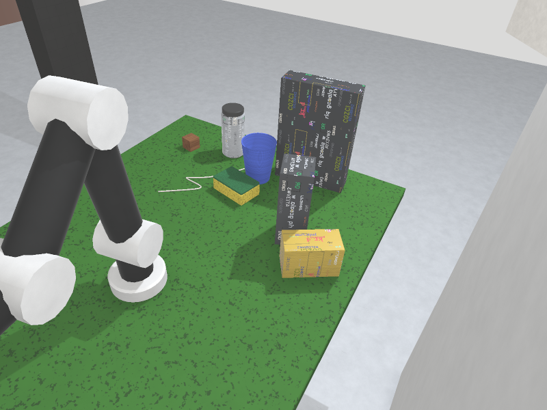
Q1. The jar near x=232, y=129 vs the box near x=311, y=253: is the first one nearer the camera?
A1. No

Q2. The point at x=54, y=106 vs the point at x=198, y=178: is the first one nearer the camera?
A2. Yes

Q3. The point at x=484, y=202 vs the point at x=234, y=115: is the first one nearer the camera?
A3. No

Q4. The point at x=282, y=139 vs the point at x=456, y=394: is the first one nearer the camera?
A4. No

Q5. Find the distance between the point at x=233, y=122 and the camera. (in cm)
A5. 109.8cm

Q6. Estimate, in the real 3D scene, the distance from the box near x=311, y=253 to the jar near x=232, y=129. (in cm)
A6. 47.4cm

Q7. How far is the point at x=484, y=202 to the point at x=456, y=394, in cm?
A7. 217.6cm

